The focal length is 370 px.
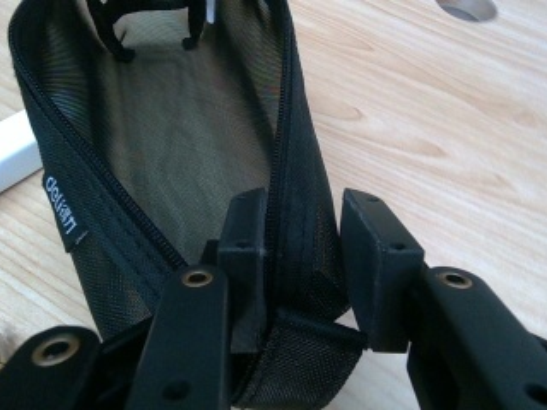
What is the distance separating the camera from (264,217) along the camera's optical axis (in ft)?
0.28

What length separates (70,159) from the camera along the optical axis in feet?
0.29

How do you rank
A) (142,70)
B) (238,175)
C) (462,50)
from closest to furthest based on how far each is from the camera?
(238,175), (142,70), (462,50)

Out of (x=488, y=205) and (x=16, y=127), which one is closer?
(x=16, y=127)

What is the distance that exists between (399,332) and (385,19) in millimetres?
260

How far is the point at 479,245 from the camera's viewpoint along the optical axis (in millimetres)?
180

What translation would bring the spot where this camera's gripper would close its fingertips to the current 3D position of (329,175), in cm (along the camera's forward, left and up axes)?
(7.9, -2.2, 2.2)

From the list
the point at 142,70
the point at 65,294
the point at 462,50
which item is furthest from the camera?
the point at 462,50

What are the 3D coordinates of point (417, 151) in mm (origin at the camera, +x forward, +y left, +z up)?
(208, -80, 30)

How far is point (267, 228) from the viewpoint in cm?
8.4

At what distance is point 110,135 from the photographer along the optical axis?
0.592 feet

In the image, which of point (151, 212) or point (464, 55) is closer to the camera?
point (151, 212)

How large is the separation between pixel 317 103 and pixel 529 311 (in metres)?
0.15

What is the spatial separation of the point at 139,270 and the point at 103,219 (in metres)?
0.01

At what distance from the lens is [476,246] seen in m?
0.18

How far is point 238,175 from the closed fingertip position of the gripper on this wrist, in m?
0.08

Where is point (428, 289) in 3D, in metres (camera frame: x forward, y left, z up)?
(0.068, -0.028, -0.015)

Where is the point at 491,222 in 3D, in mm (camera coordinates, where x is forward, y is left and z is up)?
(188, -110, -9)

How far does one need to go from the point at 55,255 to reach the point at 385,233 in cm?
13.8

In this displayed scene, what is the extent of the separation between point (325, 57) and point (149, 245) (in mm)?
203

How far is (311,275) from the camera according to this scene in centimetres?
8.4

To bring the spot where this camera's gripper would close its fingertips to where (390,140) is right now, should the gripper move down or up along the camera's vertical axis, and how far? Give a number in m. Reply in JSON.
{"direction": "up", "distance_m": 0.042}

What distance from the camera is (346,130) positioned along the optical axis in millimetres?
210

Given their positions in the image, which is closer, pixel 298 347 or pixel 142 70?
pixel 298 347

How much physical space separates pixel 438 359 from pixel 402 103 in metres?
0.19

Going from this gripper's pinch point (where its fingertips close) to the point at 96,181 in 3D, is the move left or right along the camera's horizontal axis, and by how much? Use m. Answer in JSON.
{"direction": "left", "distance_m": 0.047}

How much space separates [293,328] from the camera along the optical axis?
6.9 cm
